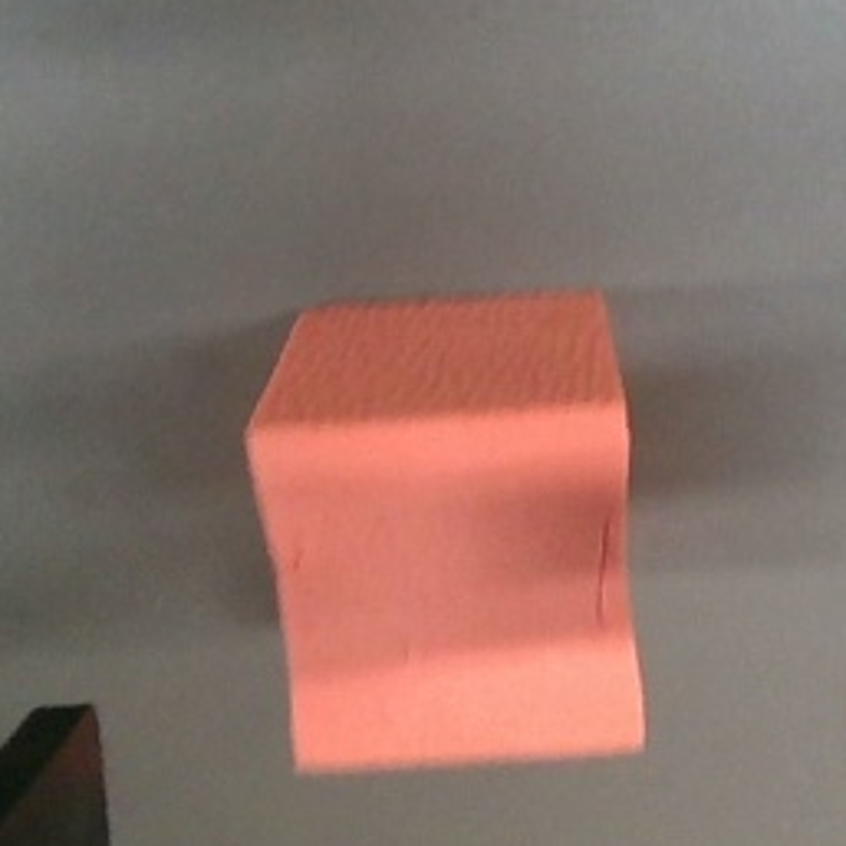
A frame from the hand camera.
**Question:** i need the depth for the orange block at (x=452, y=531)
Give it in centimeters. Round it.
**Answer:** roughly 21 centimeters

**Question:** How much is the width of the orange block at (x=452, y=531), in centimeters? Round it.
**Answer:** roughly 6 centimeters

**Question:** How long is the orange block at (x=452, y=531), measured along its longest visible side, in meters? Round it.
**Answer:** roughly 0.08 meters

